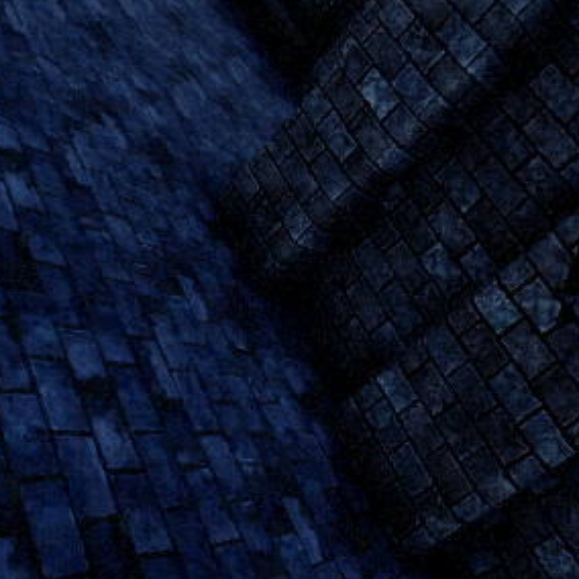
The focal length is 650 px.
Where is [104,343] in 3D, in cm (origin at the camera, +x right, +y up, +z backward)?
(-85, -27, -309)

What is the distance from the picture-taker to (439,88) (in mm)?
3925

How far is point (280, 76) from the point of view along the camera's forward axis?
953cm

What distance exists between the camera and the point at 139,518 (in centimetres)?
252

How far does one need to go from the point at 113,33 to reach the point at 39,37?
3.92 ft

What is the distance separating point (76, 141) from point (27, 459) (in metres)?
2.41

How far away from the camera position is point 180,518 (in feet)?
8.70

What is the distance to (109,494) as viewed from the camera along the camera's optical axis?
8.21ft

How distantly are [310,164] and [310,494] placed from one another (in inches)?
86.6

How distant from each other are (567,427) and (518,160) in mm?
1609

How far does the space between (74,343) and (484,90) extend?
2794mm

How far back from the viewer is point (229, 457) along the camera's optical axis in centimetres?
313

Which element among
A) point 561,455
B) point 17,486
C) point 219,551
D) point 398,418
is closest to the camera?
point 17,486

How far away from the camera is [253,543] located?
112 inches

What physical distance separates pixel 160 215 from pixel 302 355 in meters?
1.30

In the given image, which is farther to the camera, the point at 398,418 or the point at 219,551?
the point at 398,418

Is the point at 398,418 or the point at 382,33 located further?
the point at 382,33

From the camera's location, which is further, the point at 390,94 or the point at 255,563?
the point at 390,94

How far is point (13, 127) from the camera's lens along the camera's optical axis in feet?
12.6

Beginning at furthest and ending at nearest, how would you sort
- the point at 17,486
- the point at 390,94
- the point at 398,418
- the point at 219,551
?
the point at 390,94 > the point at 398,418 > the point at 219,551 > the point at 17,486

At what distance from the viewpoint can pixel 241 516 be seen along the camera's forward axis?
2.90 meters

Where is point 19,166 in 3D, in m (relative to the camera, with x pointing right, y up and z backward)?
(-1.41, 0.62, -3.61)

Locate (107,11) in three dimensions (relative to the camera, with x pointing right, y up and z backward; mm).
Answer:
(-1611, 2455, -6236)
